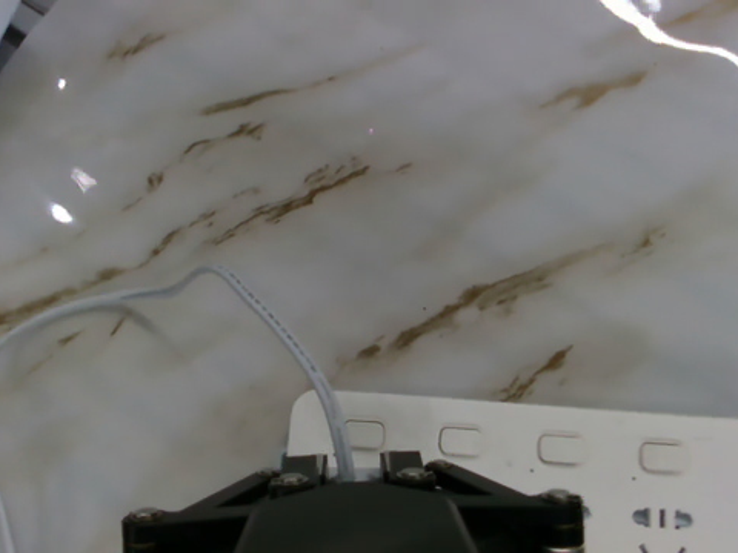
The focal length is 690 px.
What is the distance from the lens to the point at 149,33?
377 mm

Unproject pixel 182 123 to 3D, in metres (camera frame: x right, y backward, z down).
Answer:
(-0.098, -0.365, -0.080)

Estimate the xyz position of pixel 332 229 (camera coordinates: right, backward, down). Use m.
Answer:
(-0.018, -0.351, -0.024)

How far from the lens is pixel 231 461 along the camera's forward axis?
328 mm

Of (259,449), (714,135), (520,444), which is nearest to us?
(520,444)

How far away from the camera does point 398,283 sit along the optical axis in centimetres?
34.3

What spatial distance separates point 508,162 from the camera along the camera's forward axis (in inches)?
13.95

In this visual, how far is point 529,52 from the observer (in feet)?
1.202

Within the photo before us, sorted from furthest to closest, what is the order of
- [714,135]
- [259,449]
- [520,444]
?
[714,135] → [259,449] → [520,444]

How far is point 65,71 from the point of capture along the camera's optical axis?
37.4 centimetres

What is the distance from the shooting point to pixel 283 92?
1.204ft

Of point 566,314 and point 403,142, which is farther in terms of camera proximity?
point 403,142

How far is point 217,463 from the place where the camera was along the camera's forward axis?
1.076 ft

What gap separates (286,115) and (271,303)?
100 millimetres

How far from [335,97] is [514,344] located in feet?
0.515

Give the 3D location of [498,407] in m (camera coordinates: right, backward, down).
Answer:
(0.057, -0.303, 0.057)

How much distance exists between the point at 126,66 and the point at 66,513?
0.754 feet

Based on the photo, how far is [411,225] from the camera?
13.76 inches

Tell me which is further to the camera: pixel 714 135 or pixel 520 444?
pixel 714 135

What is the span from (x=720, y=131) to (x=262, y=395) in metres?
0.263

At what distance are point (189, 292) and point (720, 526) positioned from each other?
10.22 inches

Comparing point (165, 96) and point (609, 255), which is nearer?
point (609, 255)

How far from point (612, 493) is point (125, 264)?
0.828 feet
